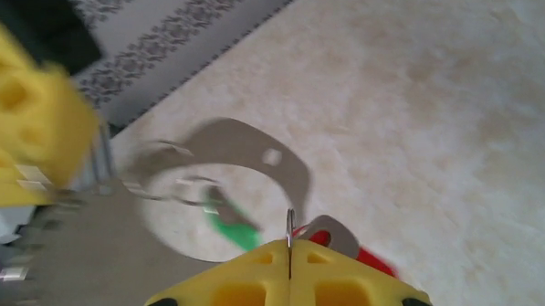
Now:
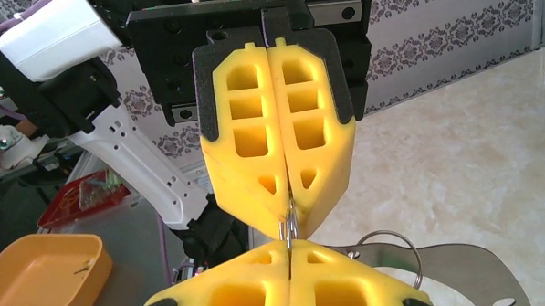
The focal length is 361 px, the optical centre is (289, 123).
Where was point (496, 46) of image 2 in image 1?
out of view
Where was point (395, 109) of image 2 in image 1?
[245, 42]
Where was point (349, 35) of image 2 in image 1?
moved
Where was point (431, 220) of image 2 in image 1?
[288, 141]
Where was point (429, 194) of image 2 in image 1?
[284, 116]
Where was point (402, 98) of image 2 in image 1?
[253, 29]
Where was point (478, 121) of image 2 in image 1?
[320, 31]
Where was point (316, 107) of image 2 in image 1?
moved
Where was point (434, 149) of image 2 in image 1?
[283, 71]
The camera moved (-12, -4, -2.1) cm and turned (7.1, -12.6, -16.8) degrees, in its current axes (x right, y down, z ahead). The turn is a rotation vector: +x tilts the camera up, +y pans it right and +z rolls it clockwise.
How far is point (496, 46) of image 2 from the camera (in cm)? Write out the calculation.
In image 1: out of view, so can't triangulate
Depth ~ 82.1 cm
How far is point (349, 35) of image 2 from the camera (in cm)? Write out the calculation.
In image 1: it moved, so can't triangulate
Depth ~ 16.8 cm
